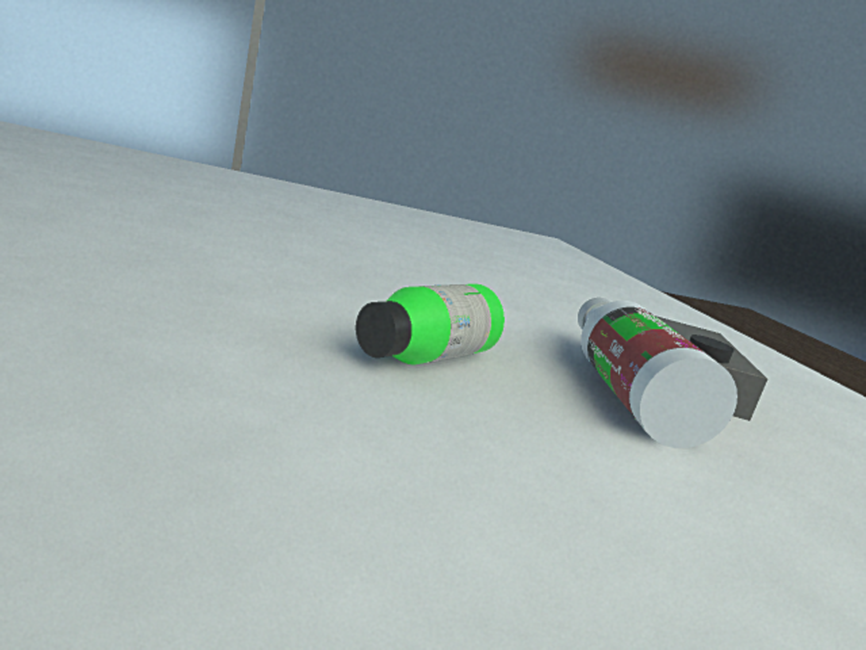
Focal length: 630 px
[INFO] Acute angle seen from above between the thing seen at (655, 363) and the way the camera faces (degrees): 8°
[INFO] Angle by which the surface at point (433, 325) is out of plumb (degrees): 20°
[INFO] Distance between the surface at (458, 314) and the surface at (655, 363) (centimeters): 10.9 centimetres
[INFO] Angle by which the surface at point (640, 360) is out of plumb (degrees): 27°
